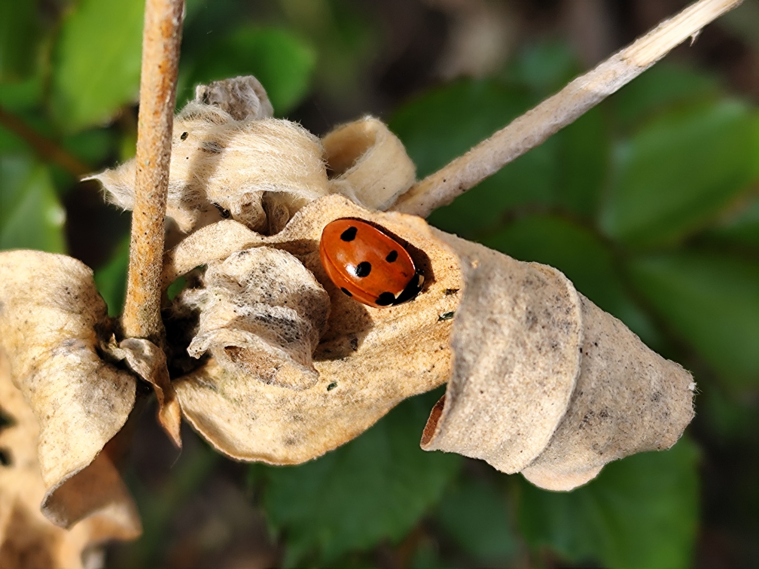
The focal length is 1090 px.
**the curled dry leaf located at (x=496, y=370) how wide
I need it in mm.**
13 millimetres

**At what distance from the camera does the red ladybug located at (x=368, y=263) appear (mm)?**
69 millimetres

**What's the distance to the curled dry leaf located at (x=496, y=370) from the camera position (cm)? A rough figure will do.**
7 centimetres

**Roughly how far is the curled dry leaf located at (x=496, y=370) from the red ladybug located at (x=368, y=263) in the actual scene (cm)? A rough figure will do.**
1 centimetre

